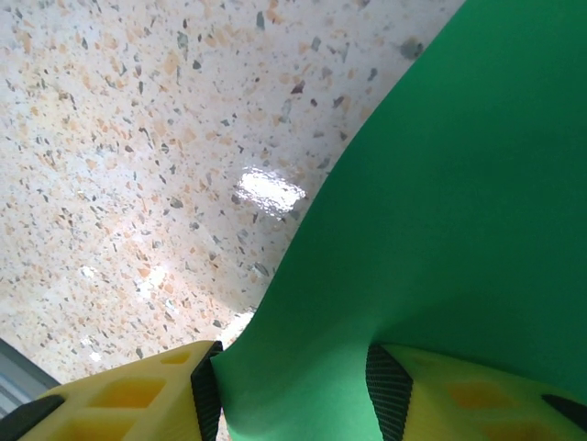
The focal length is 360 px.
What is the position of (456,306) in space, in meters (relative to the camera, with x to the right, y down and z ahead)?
(0.033, 0.017, 0.073)

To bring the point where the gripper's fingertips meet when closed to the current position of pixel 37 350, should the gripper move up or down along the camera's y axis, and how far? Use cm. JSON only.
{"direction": "down", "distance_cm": 3.0}

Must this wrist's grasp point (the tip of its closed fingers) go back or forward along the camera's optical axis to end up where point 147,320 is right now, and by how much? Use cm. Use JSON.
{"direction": "forward", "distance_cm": 3.6}

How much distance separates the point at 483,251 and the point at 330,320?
38 mm

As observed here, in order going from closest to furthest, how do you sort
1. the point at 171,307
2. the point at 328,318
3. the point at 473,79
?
the point at 473,79, the point at 328,318, the point at 171,307

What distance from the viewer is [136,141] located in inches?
3.91

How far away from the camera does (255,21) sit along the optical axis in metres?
0.073

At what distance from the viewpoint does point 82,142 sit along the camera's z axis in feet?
0.358

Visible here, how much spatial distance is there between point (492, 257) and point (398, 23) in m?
0.046

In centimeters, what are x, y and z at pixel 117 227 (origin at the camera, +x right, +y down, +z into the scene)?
(-5.8, 0.1, 11.7)

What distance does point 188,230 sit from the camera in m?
0.103

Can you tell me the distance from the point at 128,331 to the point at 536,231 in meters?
0.136

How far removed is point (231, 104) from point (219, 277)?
1.93 inches

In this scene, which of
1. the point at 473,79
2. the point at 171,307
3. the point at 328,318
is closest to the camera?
the point at 473,79

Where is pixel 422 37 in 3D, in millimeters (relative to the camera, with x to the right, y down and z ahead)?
(22, -32, 61)

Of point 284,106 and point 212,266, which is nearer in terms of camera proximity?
point 284,106

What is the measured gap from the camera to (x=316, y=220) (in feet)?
0.262

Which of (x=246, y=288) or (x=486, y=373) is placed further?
(x=246, y=288)

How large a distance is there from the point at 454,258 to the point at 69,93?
0.112 m

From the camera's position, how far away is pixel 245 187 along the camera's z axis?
89 millimetres

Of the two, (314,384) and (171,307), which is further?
(171,307)

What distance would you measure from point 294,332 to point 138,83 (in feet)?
0.247

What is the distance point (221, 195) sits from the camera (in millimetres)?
93

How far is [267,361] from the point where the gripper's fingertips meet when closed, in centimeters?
0.9

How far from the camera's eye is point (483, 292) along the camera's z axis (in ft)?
0.230

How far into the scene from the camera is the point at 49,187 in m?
0.125

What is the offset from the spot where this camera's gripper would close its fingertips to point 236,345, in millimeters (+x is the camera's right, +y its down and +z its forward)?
(-17, -2, 3)
